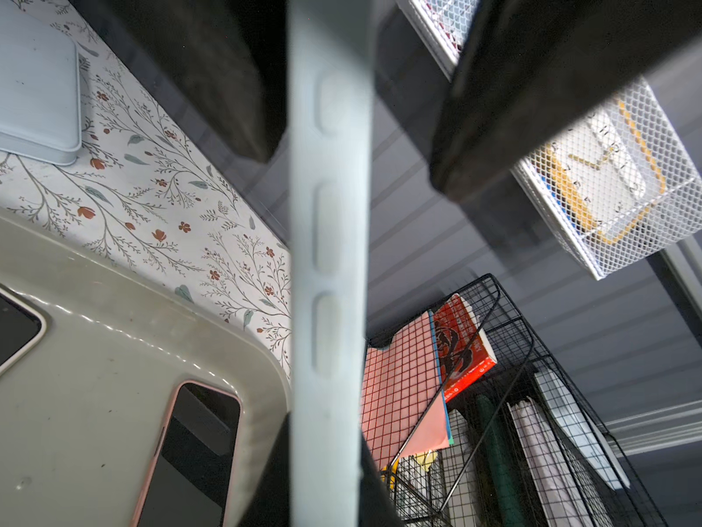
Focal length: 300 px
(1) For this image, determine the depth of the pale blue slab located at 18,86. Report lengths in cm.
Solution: 26.7
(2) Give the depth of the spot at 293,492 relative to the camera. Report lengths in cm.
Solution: 5.1
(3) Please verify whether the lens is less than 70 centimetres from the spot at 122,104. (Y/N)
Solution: Y
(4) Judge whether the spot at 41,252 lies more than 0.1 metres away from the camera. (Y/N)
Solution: Y
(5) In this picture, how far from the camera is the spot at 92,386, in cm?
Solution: 22.5
